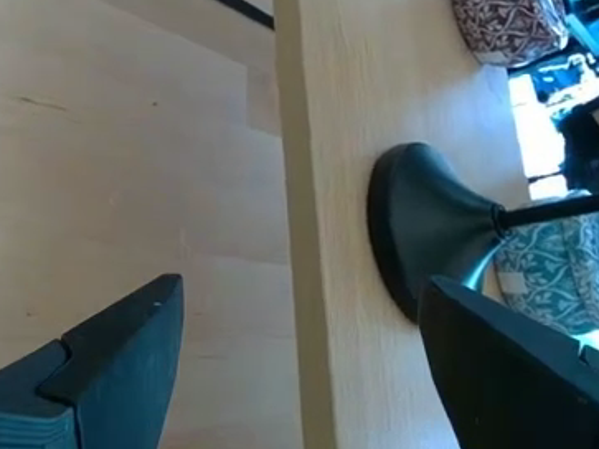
how much sideways and how much vertical for the gripper to target the round pink patterned holder at (507, 7)
=> Right 11.4cm and up 5.8cm
does the gripper need to shift right to line up with the black holder at (438, 226)
=> Yes
Along the viewing direction, how far away is the black holder at (438, 226)?
=> 17.4cm
What is the forward (approach-axis) distance from the jaw tips to the round pink patterned holder at (507, 7)?
=> 17.9cm
